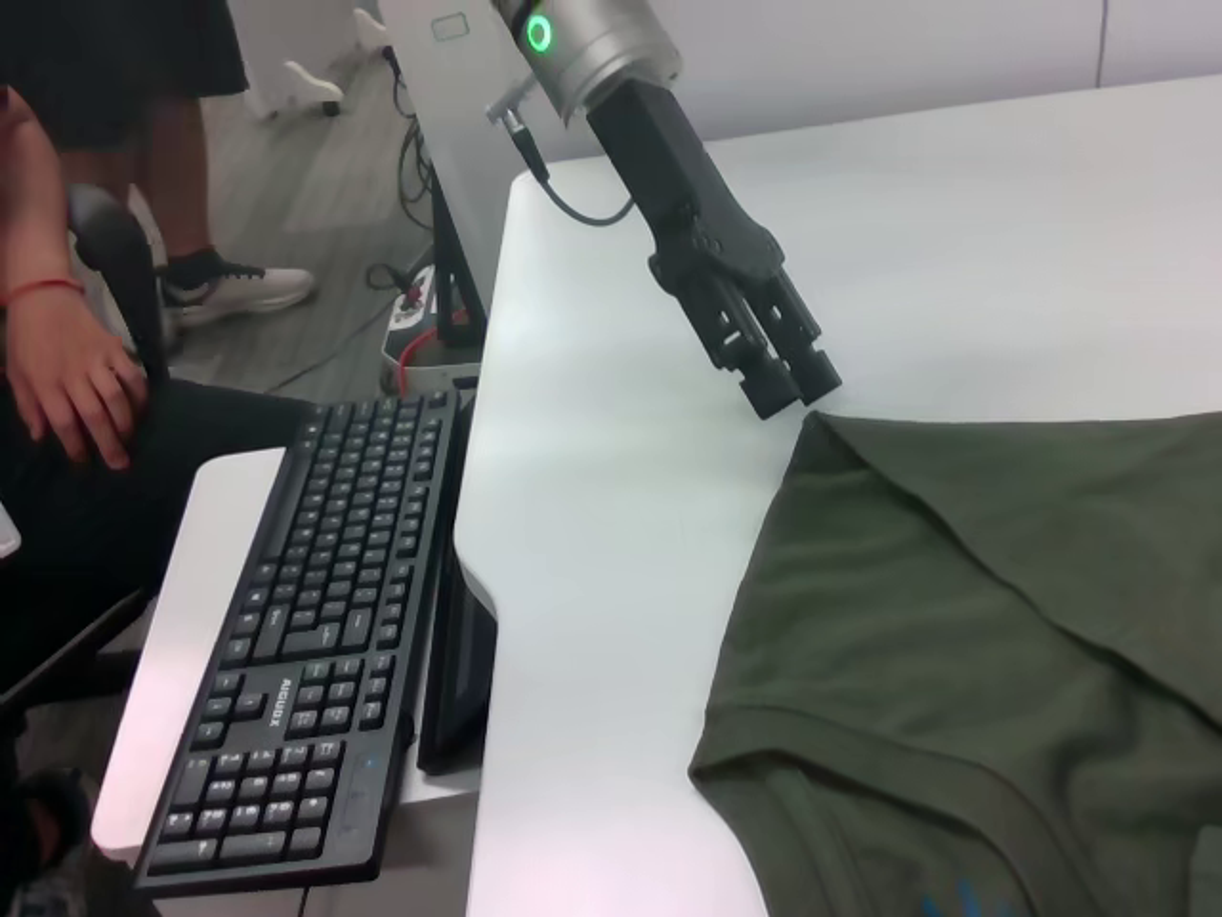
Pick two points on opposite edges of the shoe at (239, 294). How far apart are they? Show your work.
True span ≈ 9.2 cm
Opposite edges: (234, 264), (243, 313)
Span in the image = √((243 − 234)² + (313 − 264)²) = 50 px
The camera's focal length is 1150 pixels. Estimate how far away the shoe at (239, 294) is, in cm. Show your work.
Distance = focal length × true span / span in the image = 1150 × 9.2 / 50 = 211.6 cm
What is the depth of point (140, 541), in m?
1.070
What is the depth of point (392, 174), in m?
2.539
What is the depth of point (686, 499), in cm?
48.4
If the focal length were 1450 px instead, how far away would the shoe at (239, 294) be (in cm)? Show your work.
Distance = focal length × true span / span in the image = 1450 × 9.2 / 50 = 266.8 cm
